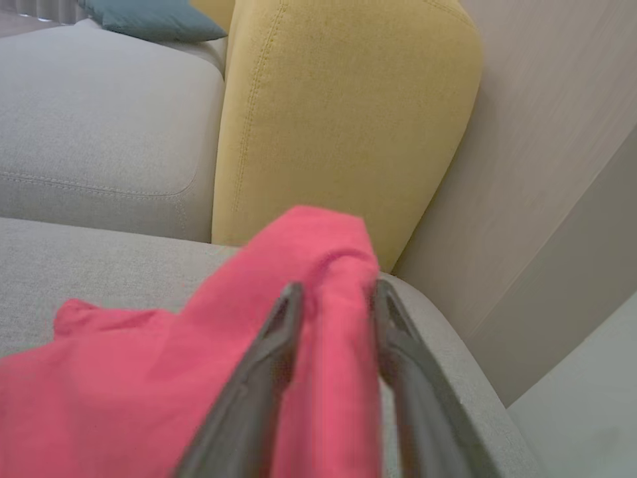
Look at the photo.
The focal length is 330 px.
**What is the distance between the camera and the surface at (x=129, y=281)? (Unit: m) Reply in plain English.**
Around 0.271 metres.

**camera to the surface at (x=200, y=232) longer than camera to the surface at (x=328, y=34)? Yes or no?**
Yes

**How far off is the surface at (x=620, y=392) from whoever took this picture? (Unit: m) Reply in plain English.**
About 0.435 metres.

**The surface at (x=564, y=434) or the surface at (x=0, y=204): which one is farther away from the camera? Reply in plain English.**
I'd go with the surface at (x=564, y=434).

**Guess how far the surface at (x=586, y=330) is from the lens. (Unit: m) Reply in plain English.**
It's 0.477 metres away.

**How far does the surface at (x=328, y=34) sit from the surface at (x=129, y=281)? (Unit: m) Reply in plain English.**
Somewhere around 0.304 metres.

